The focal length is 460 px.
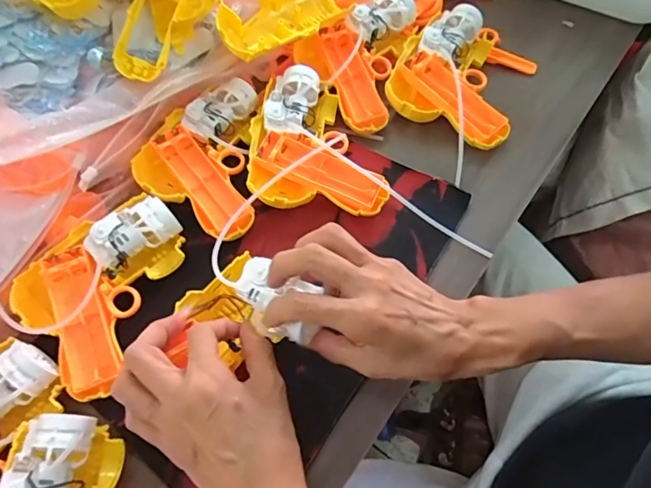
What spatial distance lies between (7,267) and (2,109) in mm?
122

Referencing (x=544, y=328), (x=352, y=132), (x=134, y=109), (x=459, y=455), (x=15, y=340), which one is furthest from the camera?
(x=459, y=455)

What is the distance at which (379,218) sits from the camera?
40.4cm

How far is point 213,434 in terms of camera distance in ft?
0.873

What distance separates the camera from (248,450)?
0.263 m

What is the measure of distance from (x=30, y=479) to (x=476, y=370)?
0.943ft

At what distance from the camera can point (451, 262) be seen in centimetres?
38.5

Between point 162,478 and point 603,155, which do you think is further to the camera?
point 603,155

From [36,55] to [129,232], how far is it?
0.167 metres

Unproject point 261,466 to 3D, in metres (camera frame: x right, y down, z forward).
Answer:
(-0.036, 0.125, 0.259)

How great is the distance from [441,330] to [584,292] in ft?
0.382

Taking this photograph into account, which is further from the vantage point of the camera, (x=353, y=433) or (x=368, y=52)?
(x=368, y=52)

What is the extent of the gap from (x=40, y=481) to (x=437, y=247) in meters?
0.326

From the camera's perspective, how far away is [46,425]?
296 millimetres

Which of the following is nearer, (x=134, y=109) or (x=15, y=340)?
(x=15, y=340)

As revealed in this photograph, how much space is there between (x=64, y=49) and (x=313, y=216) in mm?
248

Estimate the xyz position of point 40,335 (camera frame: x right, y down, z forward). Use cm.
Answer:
(-21.3, 6.8, 34.5)

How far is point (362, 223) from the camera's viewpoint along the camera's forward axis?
1.324 feet

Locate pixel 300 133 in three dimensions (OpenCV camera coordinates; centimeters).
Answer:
(-2.2, -9.8, 41.0)

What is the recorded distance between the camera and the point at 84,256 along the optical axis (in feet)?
1.195

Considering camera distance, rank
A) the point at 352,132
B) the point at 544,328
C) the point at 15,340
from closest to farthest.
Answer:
1. the point at 544,328
2. the point at 15,340
3. the point at 352,132

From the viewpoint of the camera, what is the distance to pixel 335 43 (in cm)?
46.5

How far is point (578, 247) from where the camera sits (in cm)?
55.8
